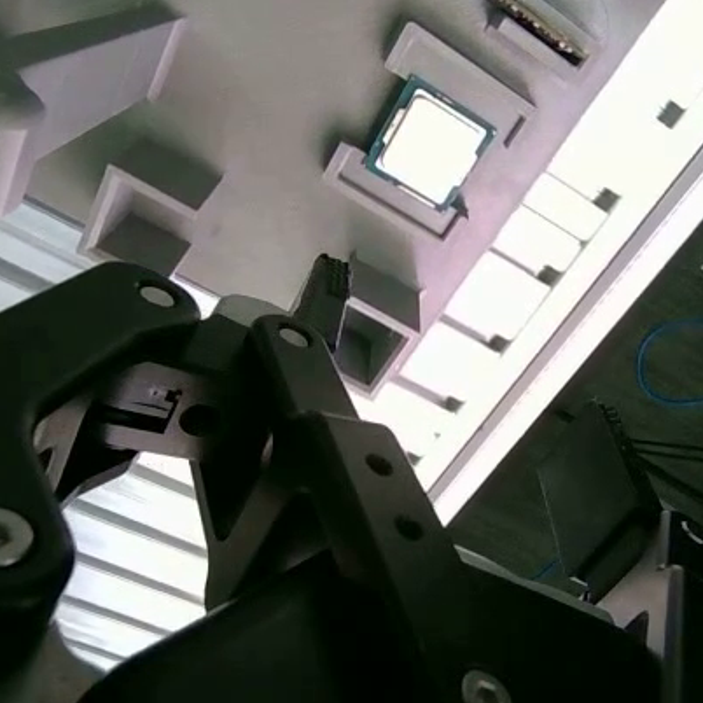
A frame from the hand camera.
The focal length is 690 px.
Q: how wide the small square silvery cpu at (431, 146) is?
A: My estimate is 3.6 centimeters.
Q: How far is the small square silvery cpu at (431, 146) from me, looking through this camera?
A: It's 25.7 centimeters away.
